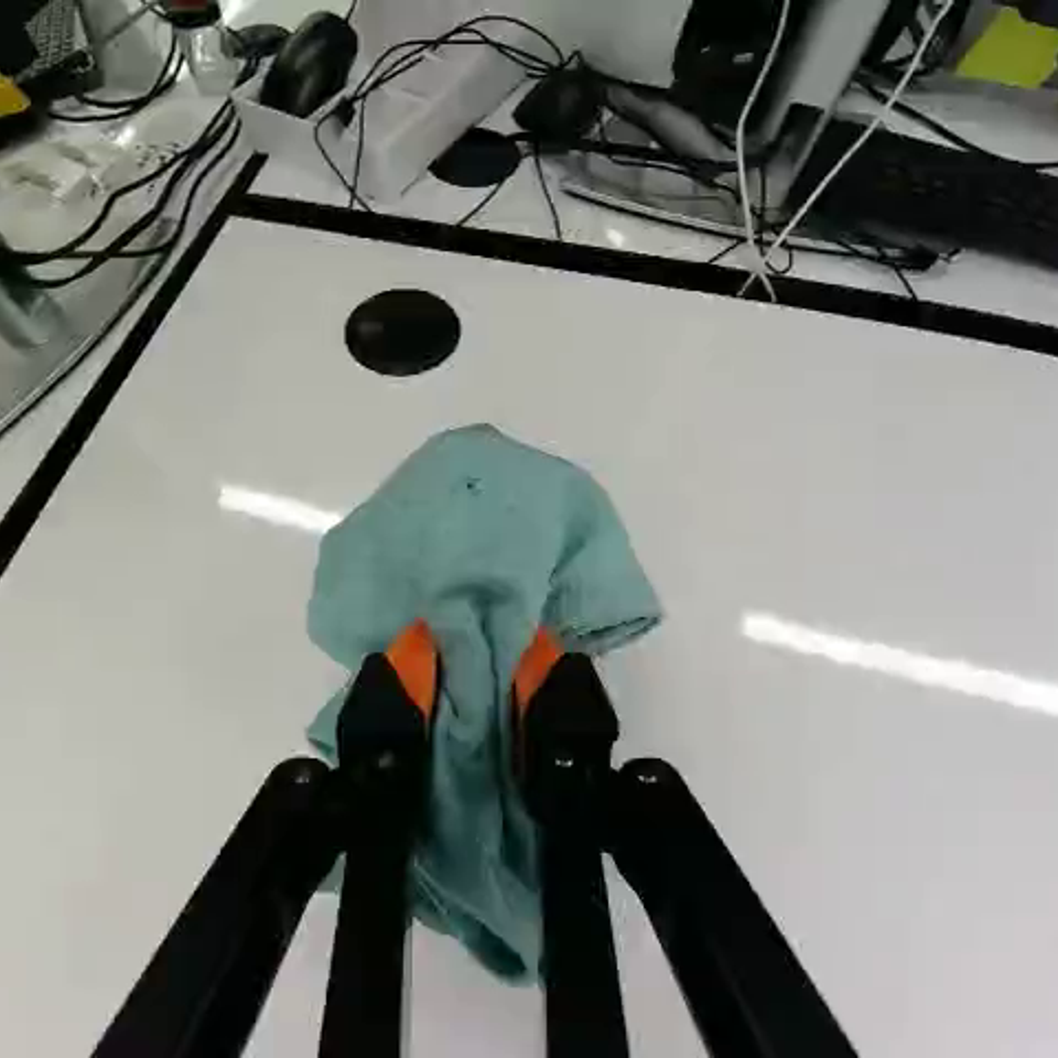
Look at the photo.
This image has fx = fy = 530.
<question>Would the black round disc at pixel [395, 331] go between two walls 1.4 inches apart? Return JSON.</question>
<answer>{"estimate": false}</answer>
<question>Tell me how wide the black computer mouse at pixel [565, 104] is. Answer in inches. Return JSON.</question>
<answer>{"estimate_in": 2.3}</answer>
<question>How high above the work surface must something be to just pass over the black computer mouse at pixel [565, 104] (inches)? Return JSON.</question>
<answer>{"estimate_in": 1.7}</answer>
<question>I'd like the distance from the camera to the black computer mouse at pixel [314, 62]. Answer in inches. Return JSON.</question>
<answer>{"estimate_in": 17.3}</answer>
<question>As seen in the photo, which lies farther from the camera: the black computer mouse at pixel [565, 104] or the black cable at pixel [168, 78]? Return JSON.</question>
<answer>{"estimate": "black cable"}</answer>
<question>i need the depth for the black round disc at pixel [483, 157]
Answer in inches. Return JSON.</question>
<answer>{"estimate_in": 18.7}</answer>
